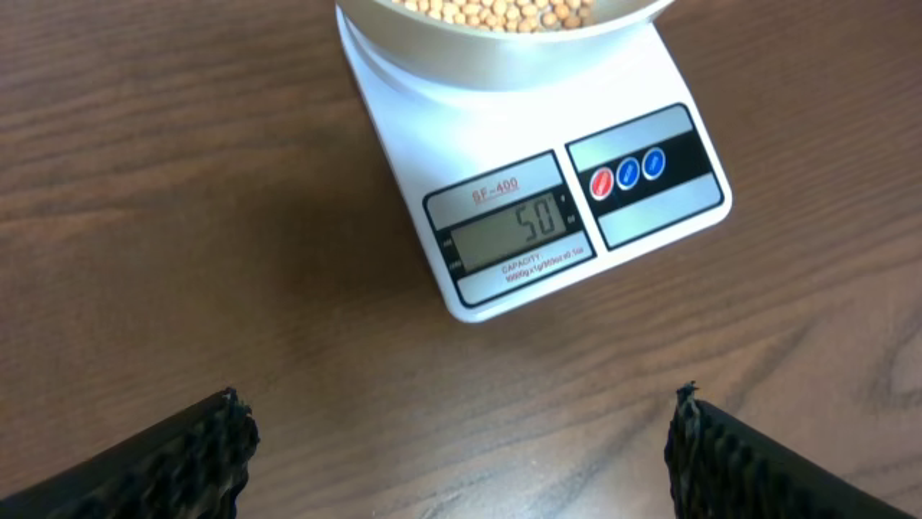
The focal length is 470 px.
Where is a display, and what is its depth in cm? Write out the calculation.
Pixel: (526, 224)
Edges: (459, 252), (559, 211)
Span in the image = sqrt((559 - 459)^2 + (252 - 211)^2) = 108 px
Physical span: about 5.1 cm
Distance from the camera = focal length * physical span / span in the image = 470 * 5.1 / 108 = 22.2 cm
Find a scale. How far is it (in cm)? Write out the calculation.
Pixel: (562, 175)
Edges: (394, 171), (672, 59)
Span in the image = sqrt((672 - 394)^2 + (171 - 59)^2) = 300 px
Physical span: about 15.1 cm
Distance from the camera = focal length * physical span / span in the image = 470 * 15.1 / 300 = 23.7 cm
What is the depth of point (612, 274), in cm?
23.3
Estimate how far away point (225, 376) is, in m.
0.21
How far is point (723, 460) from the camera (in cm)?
8.2
